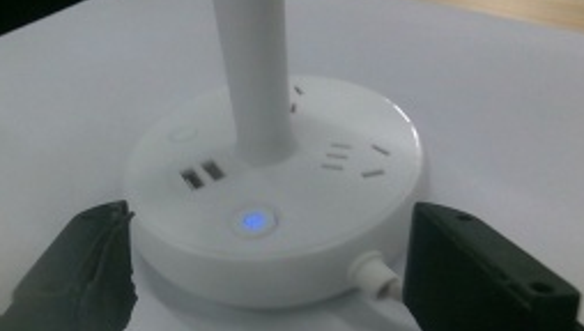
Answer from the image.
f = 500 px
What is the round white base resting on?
A pale, whitish surface
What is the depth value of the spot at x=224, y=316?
16.8 cm from the camera.
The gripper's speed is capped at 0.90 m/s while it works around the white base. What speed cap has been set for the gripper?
The gripper's speed is capped at 0.90 m/s.
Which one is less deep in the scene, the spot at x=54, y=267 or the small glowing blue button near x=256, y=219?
The nearer one is the spot at x=54, y=267.
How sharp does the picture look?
Rather soft and slightly blurry
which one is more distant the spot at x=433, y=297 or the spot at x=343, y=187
My answer is the spot at x=343, y=187.
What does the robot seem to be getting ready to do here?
Possibly press a button on the base
